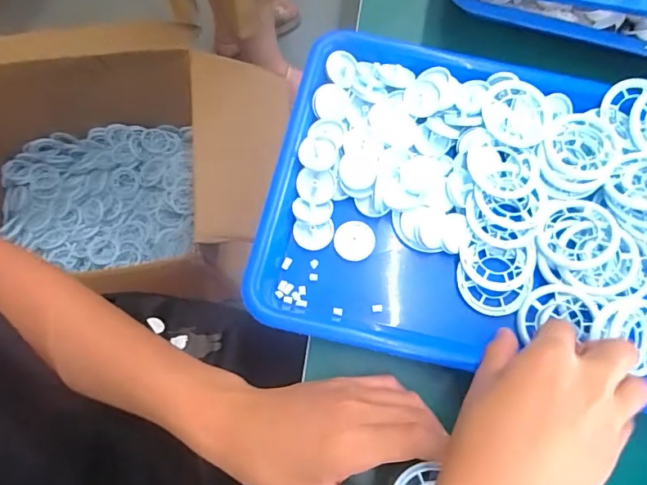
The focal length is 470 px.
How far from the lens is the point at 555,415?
22.9 cm

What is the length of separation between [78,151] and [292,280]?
89.8cm

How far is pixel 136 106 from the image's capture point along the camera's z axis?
0.973 meters

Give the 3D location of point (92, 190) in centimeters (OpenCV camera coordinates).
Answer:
(-49.7, -11.4, 105.7)

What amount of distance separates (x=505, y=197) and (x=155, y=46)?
0.696 meters

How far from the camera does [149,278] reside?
70.2 centimetres

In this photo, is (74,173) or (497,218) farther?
(74,173)

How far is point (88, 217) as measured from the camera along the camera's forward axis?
1041mm

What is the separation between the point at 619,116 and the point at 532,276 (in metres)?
0.159

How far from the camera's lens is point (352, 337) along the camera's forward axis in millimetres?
330

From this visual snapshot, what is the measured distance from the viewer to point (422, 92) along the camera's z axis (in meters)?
0.376

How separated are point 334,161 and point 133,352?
0.202 m

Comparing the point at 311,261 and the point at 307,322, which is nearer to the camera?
the point at 307,322

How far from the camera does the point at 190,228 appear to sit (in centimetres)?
102.3

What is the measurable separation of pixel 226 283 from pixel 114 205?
1.196 ft

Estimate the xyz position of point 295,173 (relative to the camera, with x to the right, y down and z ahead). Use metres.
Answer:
(-0.021, -0.054, 0.372)

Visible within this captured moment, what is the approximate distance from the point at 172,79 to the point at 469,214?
2.350ft

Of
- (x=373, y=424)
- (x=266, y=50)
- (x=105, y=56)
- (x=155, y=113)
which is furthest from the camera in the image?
(x=266, y=50)

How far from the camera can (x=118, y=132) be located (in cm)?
104.3

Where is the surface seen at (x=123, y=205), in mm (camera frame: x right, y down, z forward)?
(-428, -79, 1043)

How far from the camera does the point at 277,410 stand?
299 millimetres

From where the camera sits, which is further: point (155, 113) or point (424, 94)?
point (155, 113)

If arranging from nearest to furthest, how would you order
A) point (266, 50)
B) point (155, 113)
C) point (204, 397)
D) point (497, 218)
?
1. point (204, 397)
2. point (497, 218)
3. point (155, 113)
4. point (266, 50)
